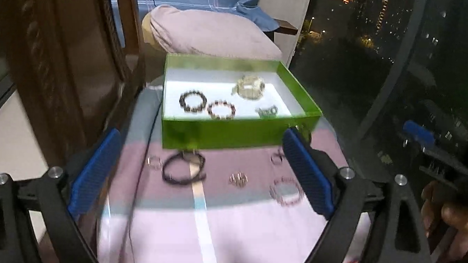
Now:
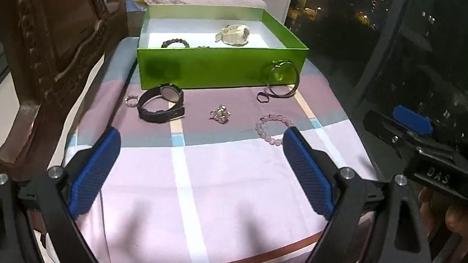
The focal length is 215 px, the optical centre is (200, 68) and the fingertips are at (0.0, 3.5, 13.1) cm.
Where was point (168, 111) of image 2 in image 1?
[191, 179]
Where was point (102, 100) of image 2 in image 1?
[128, 168]
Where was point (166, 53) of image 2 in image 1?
[190, 123]
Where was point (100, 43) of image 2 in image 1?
[123, 108]
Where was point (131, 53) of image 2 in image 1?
[150, 110]
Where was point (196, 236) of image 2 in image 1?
out of view
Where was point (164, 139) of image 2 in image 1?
[187, 203]
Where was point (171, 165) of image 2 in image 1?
[194, 226]
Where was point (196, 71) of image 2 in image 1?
[215, 134]
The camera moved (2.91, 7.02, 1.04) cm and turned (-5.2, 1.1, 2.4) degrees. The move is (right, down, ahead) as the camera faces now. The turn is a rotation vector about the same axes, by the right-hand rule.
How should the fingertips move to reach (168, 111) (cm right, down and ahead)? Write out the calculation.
In image 1: (191, 179)
Lens distortion: too large to triangulate
Estimated depth ≈ 26.6 cm
Right of the camera ≈ -4.1 cm
Down from the camera ≈ 5.4 cm
Offset = (right, down, depth) − fingertips = (-4.1, 5.4, 26.6) − (0.0, 3.5, 13.1) = (-4.1, 1.9, 13.5) cm
Between the fingers? no
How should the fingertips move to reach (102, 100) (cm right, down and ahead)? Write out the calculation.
In image 1: (128, 168)
Lens distortion: too large to triangulate
Estimated depth ≈ 25.6 cm
Right of the camera ≈ -12.7 cm
Down from the camera ≈ 4.1 cm
Offset = (right, down, depth) − fingertips = (-12.7, 4.1, 25.6) − (0.0, 3.5, 13.1) = (-12.7, 0.6, 12.5) cm
Between the fingers? no
